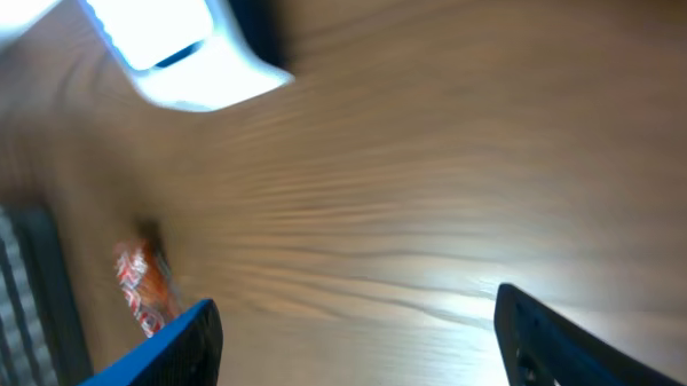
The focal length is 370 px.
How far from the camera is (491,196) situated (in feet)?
0.707

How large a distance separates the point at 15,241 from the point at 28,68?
0.218 metres

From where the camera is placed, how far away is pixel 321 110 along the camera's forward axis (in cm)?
26.2

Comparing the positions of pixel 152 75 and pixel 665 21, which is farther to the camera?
pixel 152 75

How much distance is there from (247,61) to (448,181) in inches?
5.60

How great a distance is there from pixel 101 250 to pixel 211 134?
0.854 feet

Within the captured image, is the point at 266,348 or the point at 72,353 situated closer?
the point at 266,348

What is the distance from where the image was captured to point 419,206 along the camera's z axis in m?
0.239

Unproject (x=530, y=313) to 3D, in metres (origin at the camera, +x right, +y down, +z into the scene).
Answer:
(0.038, 0.025, 0.076)

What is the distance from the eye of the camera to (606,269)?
194 mm

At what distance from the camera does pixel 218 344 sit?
0.097 meters

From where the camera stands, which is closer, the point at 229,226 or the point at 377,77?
the point at 377,77

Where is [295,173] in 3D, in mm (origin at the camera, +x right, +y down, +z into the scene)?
(-36, -15, 284)

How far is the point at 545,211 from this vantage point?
20.3 cm

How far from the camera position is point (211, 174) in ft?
1.091

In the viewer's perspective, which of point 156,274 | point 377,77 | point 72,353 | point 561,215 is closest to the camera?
point 561,215

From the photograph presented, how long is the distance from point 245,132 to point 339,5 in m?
0.123

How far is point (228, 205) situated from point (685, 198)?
1.004 feet

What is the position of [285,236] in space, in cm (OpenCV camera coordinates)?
(-4.7, 3.5, 30.2)

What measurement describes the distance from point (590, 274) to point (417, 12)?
0.176 meters

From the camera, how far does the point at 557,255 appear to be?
20.4 cm

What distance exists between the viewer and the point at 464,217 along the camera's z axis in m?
0.226

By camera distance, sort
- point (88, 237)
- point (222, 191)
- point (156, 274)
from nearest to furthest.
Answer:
1. point (222, 191)
2. point (156, 274)
3. point (88, 237)
